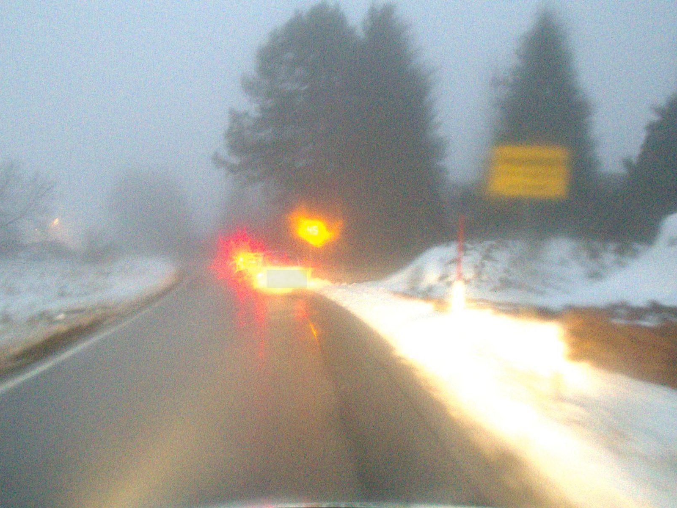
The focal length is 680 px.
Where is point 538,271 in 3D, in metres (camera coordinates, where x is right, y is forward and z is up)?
(6.21, 21.30, -0.52)

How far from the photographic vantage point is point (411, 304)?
1428cm

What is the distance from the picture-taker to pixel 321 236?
1247 inches

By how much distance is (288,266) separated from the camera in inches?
833

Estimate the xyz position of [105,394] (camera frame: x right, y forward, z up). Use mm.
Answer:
(-2462, 7171, -1414)

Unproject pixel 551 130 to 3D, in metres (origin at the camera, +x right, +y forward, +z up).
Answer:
(8.40, 27.16, 4.65)

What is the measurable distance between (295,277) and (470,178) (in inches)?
530

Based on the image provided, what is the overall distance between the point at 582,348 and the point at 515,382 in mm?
1083

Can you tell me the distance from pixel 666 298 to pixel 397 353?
16.8 feet

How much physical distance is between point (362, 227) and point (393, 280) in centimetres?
544

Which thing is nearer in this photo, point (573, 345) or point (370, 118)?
point (573, 345)

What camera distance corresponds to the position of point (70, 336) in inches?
466

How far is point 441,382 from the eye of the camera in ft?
25.8

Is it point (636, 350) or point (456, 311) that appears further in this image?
point (456, 311)

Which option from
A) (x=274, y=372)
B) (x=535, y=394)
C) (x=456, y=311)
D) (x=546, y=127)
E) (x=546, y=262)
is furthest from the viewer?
(x=546, y=127)

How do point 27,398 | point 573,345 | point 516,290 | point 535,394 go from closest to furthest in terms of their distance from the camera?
point 535,394 → point 27,398 → point 573,345 → point 516,290

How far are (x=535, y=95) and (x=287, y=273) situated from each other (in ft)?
44.9

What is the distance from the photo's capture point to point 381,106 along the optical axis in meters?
27.6

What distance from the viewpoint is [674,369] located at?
7507 mm

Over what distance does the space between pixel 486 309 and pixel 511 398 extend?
4.43 meters

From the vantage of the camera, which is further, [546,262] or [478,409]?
[546,262]

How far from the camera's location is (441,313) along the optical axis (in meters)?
12.2

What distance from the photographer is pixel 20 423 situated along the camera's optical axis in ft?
19.6
